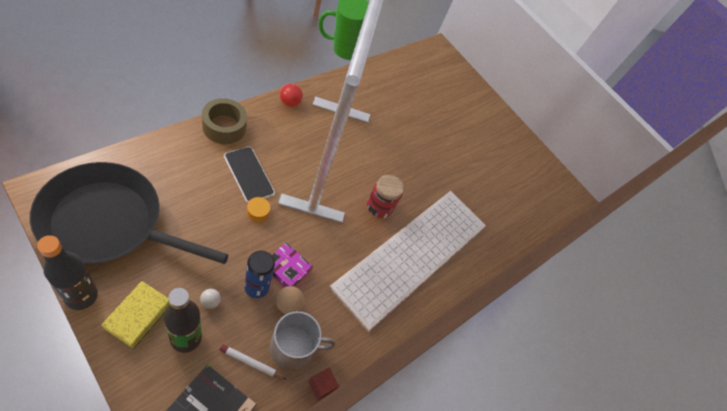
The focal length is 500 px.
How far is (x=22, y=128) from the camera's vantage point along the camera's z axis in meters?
2.113

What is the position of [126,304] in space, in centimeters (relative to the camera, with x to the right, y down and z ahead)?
(-45.6, 19.0, 96.8)

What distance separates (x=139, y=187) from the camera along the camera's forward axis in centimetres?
111.2

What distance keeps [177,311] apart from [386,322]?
468 millimetres

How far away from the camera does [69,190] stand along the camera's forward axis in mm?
1081

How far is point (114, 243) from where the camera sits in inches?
41.36

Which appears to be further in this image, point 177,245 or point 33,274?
point 33,274

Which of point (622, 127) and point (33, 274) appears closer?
point (622, 127)

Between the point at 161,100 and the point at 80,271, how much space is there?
166.2cm

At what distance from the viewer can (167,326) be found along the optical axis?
0.864 meters

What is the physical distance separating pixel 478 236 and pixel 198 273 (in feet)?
2.253

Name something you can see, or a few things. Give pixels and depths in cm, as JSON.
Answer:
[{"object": "pan", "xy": [104, 213], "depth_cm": 107.8}, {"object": "can", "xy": [259, 274], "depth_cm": 96.0}, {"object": "marker", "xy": [250, 361], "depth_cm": 98.9}, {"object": "bottle", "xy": [183, 322], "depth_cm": 85.1}]

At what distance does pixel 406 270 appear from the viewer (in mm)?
1176

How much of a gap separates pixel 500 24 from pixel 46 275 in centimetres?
130.0

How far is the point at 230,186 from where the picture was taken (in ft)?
3.905

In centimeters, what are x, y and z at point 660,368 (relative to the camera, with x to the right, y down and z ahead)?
(134.6, 74.0, 228.2)

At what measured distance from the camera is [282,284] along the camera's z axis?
109.4cm

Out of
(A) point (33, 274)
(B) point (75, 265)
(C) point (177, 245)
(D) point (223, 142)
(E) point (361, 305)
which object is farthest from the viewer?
(A) point (33, 274)
